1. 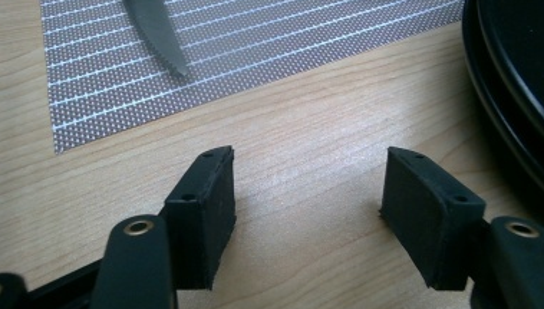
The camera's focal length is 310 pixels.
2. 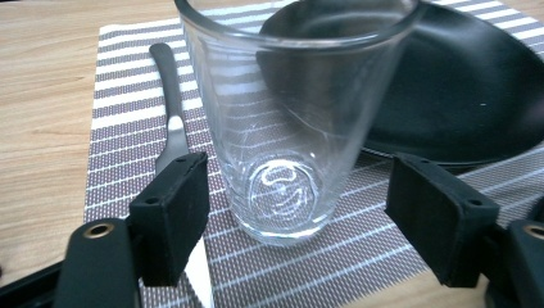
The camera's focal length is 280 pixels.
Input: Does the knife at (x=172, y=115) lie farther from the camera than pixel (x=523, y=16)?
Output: no
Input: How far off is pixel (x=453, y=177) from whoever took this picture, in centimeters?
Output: The range from the camera to pixel (x=453, y=177) is 7.9 centimeters.
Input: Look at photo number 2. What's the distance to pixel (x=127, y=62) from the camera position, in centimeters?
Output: Relative to the camera, pixel (x=127, y=62) sits at a depth of 23.9 centimeters.
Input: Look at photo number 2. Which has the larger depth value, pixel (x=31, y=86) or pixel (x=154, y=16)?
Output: Out of pixel (x=31, y=86) and pixel (x=154, y=16), the one further from the camera is pixel (x=154, y=16).
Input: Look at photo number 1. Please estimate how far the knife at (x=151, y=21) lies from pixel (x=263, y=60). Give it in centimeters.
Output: Between the knife at (x=151, y=21) and pixel (x=263, y=60), the distance is 5.8 centimeters.
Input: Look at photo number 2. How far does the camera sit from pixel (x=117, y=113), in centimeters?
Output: Pixel (x=117, y=113) appears at a camera distance of 19.8 centimeters.
